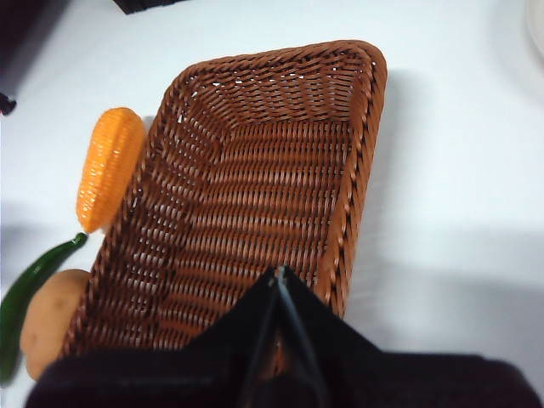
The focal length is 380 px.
**Question:** If the corn @ [120, 131] and the dark green cucumber @ [15, 301] traded places in a tray, with the corn @ [120, 131] moving to where the dark green cucumber @ [15, 301] is, which way in the image would the corn @ [120, 131] move, left or right?
**Answer:** Left

**Question:** In a mirrored, selfie-style preview of this shot, which way from the dark green cucumber @ [15, 301] is the corn @ [120, 131]: right or left?
**Answer:** Left

**Question:** In pixel coordinates with the origin at the top-left and y increasing downward, which has the larger y value: the dark green cucumber @ [15, 301] or the corn @ [120, 131]?
**Answer:** The dark green cucumber

